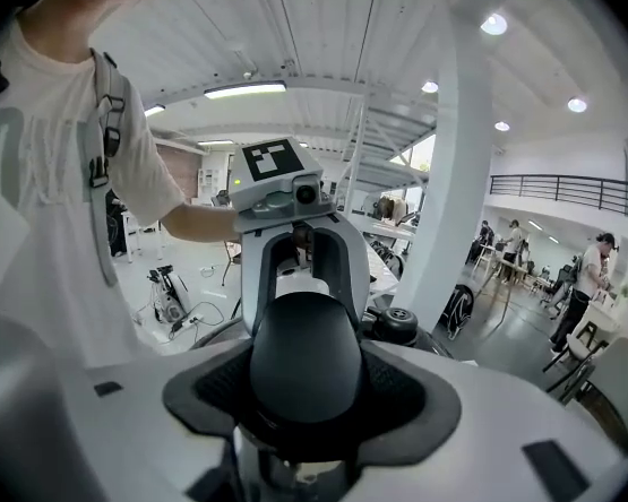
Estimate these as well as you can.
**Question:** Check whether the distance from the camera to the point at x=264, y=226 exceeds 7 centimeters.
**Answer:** yes

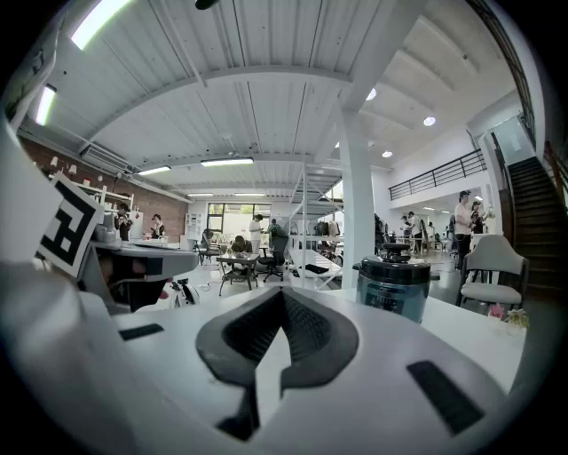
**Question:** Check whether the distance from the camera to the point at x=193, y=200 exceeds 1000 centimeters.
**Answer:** no

